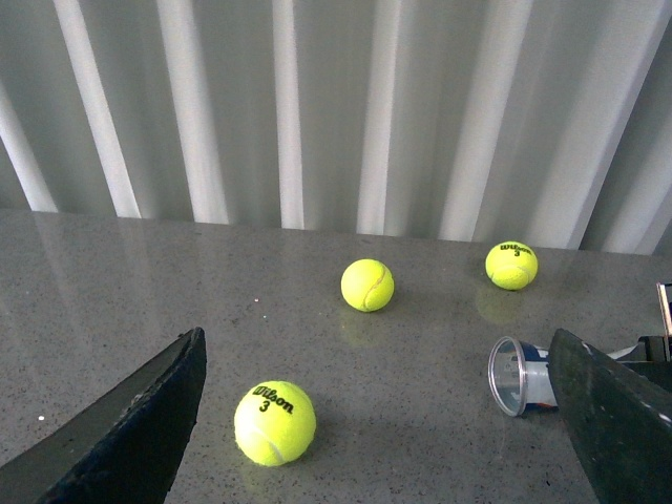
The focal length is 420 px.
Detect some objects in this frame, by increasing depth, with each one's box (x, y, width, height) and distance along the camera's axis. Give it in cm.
yellow tennis ball: [234, 381, 82, 85], 32.9 cm
yellow tennis ball: [341, 258, 54, 54], 51.1 cm
yellow tennis ball: [485, 242, 54, 49], 57.3 cm
white curtain: [0, 0, 672, 255], 61.8 cm

